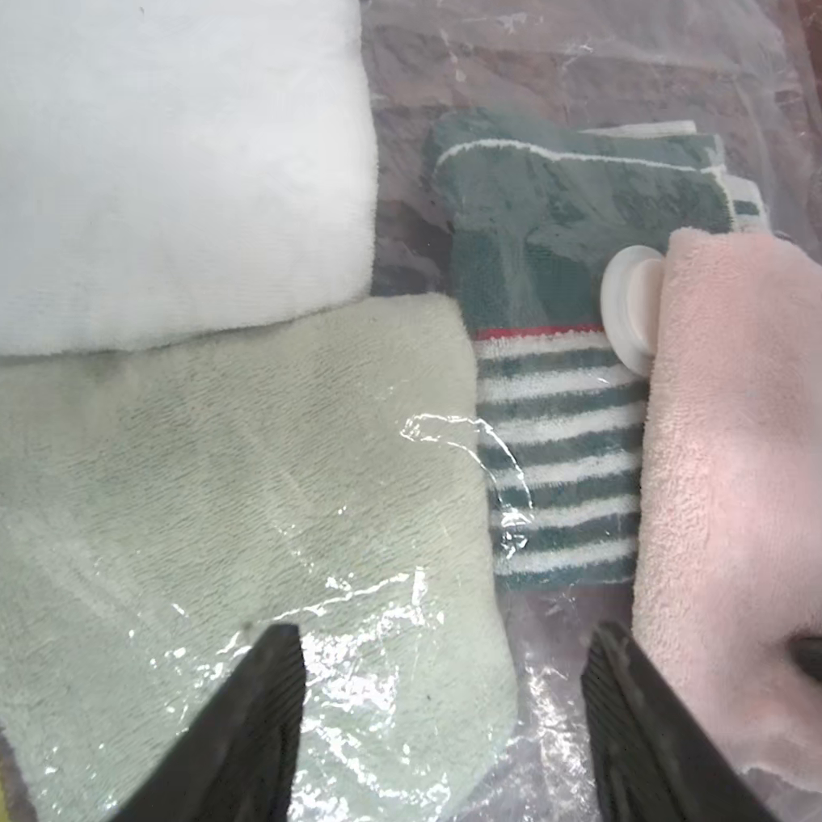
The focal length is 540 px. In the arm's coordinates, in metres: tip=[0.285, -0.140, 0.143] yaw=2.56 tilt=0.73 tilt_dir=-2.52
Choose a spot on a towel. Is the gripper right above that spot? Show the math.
Towel: at (768, 562)
Going straight down, the gripper lands at: (359, 560)
Gap right in the image ≈ 0.145 m
Gap up in the image ≈ -0.004 m
Image right, in the arm's axes = (cos(yaw), sin(yaw)) = (cos(2.56), sin(2.56)) = (-0.836, 0.549)
Image up, in the arm's axes = (-sin(yaw), cos(yaw)) = (-0.549, -0.836)
Move = gap right × image right + gap up × image up = 0.145 × (-0.836, 0.549) + (-0.004) × (-0.549, -0.836) = (-0.119, 0.083) m
Goal = tip + move = (0.285, -0.140) + (-0.119, 0.083) = (0.166, -0.057) m
Distance to move = √((-0.119)² + 0.083²) = 0.145 m
Lined up (within 0.02 m)? 0.145 ≥ 0.02, so no
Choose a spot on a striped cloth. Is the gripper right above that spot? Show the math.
Striped cloth: at (553, 195)
Going straight down, the gripper lands at: (359, 560)
Gap right in the image ≈ 0.077 m
Gap up in the image ≈ 0.133 m
Image right, in the arm's axes = (cos(yaw), sin(yaw)) = (cos(2.56), sin(2.56)) = (-0.836, 0.549)
Image up, in the arm's axes = (-sin(yaw), cos(yaw)) = (-0.549, -0.836)
Move = gap right × image right + gap up × image up = 0.077 × (-0.836, 0.549) + 0.133 × (-0.549, -0.836) = (-0.137, -0.069) m
Goal = tip + move = (0.285, -0.140) + (-0.137, -0.069) = (0.148, -0.209) m
Distance to move = √((-0.137)² + (-0.069)²) = 0.153 m
Lined up (within 0.02 m)? 0.153 ≥ 0.02, so no
